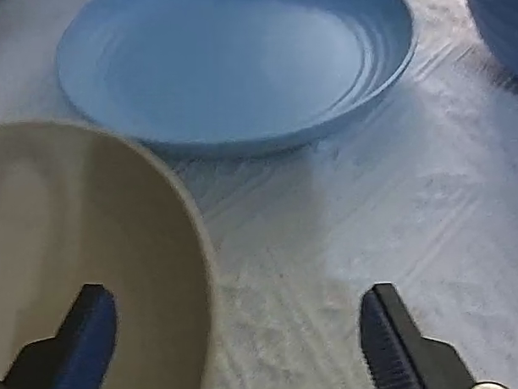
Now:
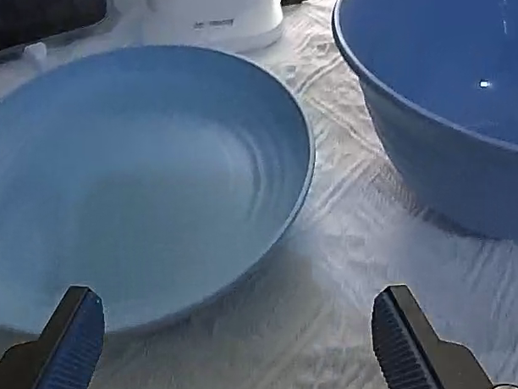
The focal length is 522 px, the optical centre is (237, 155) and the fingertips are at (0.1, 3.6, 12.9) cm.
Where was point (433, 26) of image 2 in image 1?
out of view
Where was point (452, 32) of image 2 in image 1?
out of view
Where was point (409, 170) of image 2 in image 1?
[497, 37]
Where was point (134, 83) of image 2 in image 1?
out of view
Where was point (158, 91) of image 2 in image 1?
out of view
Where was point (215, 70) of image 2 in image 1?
out of view
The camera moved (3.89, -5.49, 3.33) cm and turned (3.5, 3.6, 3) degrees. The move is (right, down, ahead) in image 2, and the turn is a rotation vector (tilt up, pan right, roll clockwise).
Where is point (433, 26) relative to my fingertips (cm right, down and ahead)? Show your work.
Match in image 1: out of view, so can't triangulate
Depth by eye ~ 24.8 cm
Right of the camera ~ 10.1 cm
Down from the camera ~ -6.6 cm
Offset = (right, down, depth) - fingertips = (10.1, -6.6, 24.8) - (0.1, 3.6, 12.9) = (10.0, -10.2, 11.9) cm
Between the fingers? no
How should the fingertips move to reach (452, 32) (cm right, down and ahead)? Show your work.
Match in image 1: out of view, so can't triangulate
Depth by eye ~ 25.1 cm
Right of the camera ~ 11.2 cm
Down from the camera ~ -6.4 cm
Offset = (right, down, depth) - fingertips = (11.2, -6.4, 25.1) - (0.1, 3.6, 12.9) = (11.1, -10.0, 12.2) cm
Between the fingers? no
